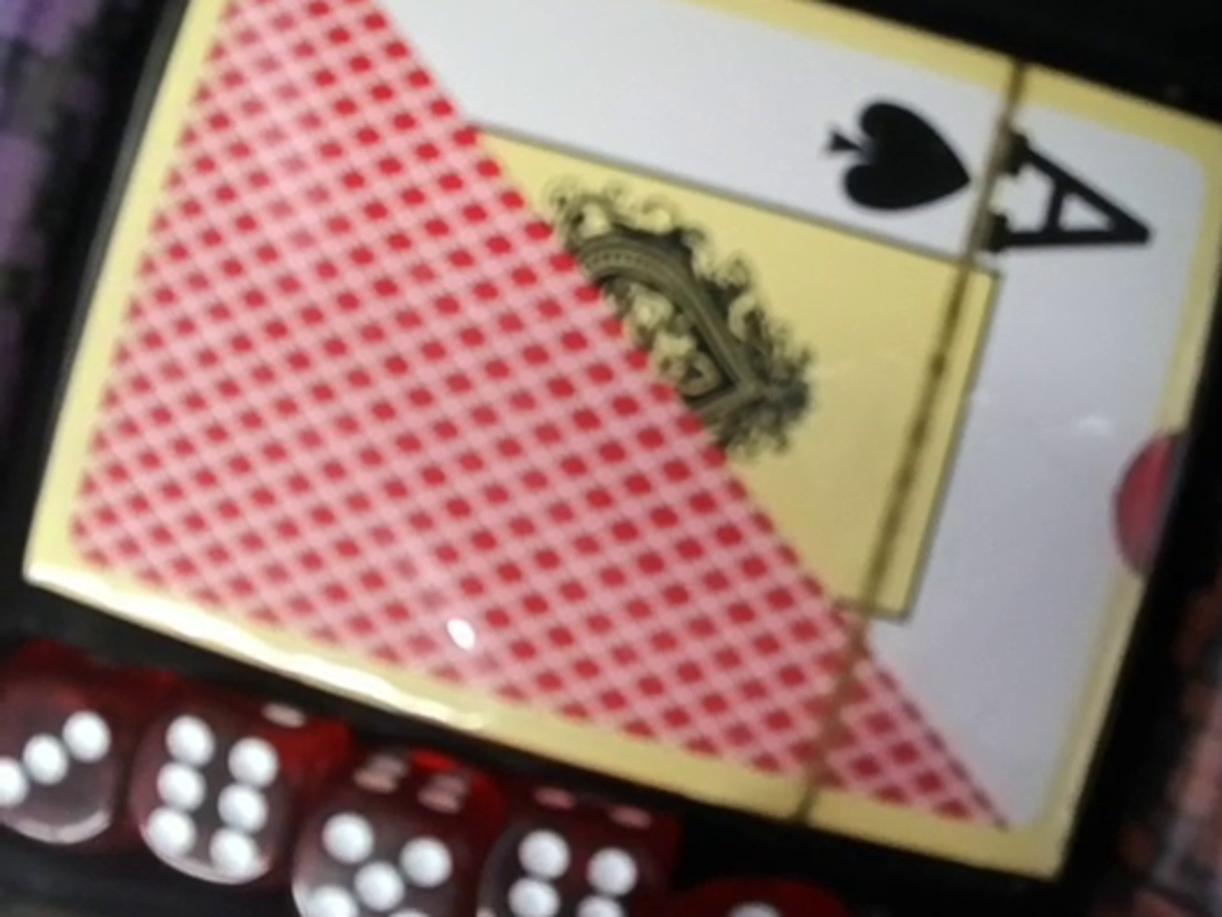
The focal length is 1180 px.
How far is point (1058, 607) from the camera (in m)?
0.092
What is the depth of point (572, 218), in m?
0.092
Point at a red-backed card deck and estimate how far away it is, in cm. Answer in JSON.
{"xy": [558, 385], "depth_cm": 9.1}
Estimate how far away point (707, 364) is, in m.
0.091
